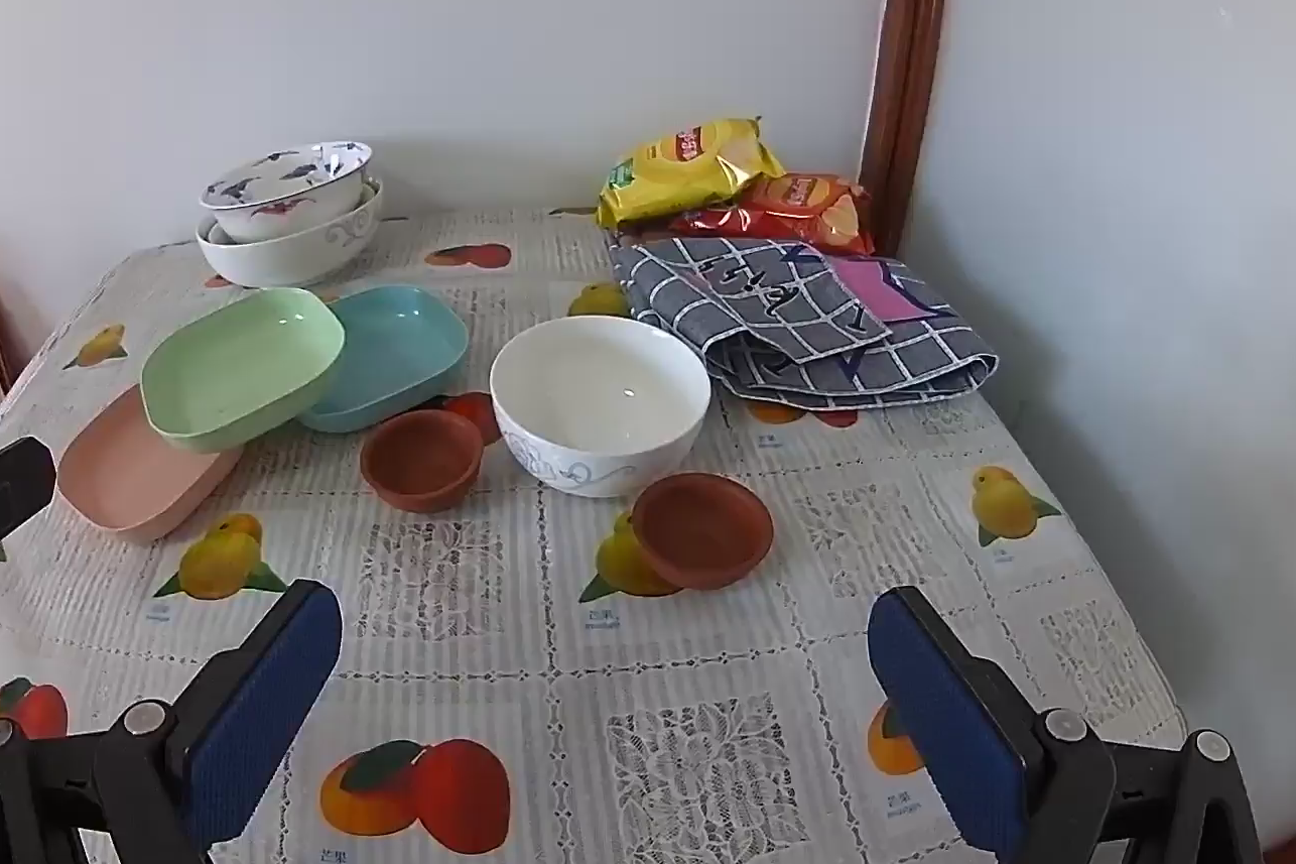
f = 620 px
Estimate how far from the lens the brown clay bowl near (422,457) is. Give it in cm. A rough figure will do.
35 cm
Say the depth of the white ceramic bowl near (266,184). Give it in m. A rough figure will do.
0.57 m
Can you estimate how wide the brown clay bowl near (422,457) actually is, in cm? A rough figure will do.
7 cm
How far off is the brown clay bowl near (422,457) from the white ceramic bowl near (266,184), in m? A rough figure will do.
0.43 m
